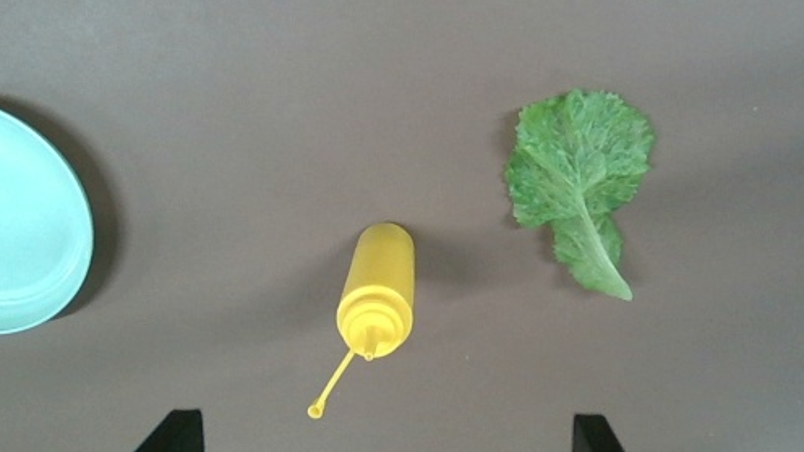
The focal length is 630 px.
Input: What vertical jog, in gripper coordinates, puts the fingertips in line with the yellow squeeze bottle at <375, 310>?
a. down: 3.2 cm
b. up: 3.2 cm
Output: a.
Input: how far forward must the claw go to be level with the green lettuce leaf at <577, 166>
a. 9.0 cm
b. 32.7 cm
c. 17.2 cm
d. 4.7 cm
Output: b.
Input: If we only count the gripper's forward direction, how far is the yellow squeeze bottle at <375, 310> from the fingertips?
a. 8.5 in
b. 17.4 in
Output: a.
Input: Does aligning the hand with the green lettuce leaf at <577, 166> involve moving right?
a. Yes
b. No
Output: a.
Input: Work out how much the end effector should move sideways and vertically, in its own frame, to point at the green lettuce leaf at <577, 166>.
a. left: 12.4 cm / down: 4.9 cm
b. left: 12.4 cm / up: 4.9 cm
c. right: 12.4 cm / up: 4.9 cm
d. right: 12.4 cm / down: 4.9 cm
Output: c.
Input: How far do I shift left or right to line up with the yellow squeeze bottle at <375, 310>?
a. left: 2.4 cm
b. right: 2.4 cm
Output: a.
